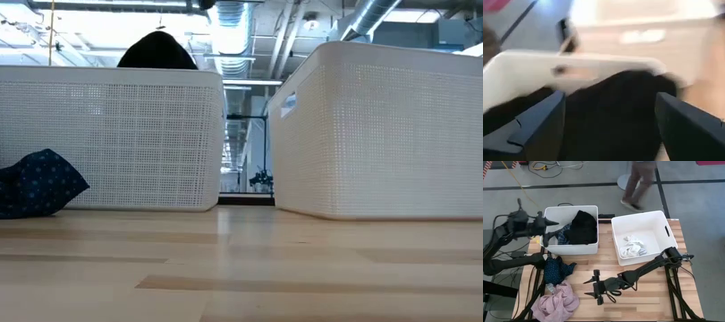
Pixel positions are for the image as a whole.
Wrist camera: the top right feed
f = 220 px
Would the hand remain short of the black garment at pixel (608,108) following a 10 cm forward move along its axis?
yes

